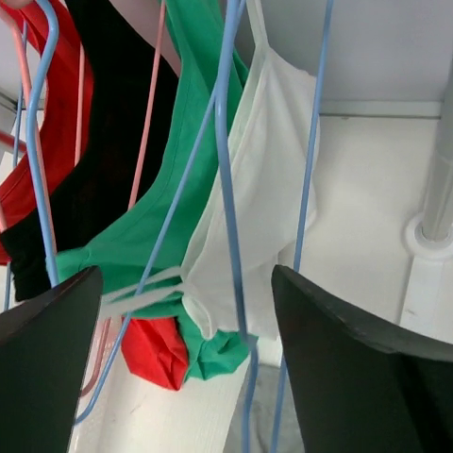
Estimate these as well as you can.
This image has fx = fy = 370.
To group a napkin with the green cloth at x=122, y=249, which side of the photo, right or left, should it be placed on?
left

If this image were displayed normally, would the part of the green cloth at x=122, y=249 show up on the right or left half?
left

